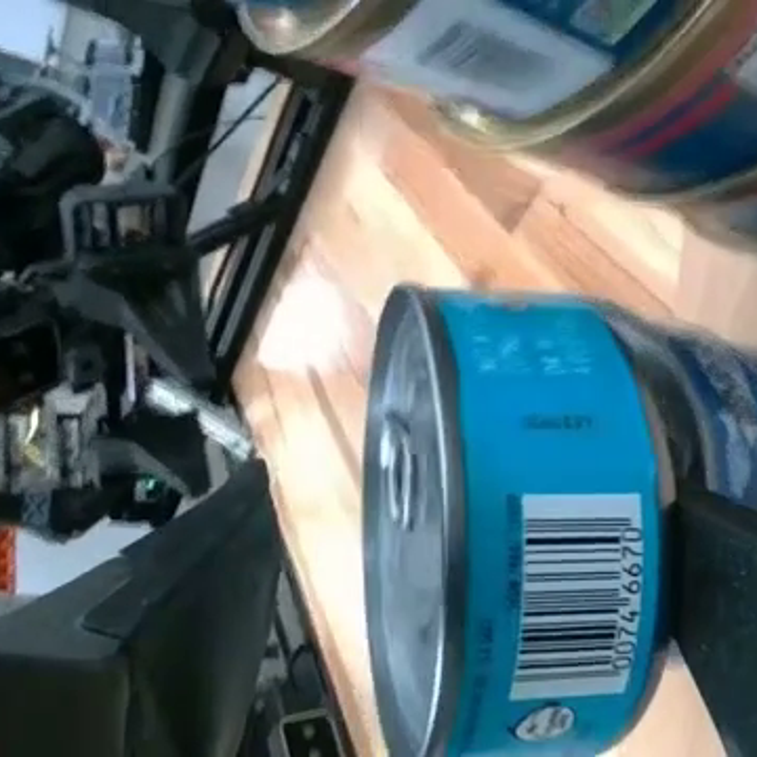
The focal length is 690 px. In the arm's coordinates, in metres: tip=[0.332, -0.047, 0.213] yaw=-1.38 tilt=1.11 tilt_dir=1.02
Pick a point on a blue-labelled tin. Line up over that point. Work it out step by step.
Blue-labelled tin: at (516, 465)
Going straight down, the gripper lands at: (469, 499)
Gap right in the image ≈ 0.017 m
Gap up in the image ≈ 0.002 m
Image right, in the arm's axes = (cos(yaw), sin(yaw)) = (cos(-1.38), sin(-1.38)) = (0.190, -0.982)
Image up, in the arm's axes = (-sin(yaw), cos(yaw)) = (0.982, 0.190)
Move = gap right × image right + gap up × image up = 0.017 × (0.190, -0.982) + 0.002 × (0.982, 0.190) = (0.005, -0.016) m
Goal = tip + move = (0.332, -0.047) + (0.005, -0.016) = (0.337, -0.063) m
Distance to move = √(0.005² + (-0.016)²) = 0.017 m
Lined up before moving (within 0.02 m)? 0.017 < 0.02, so yes
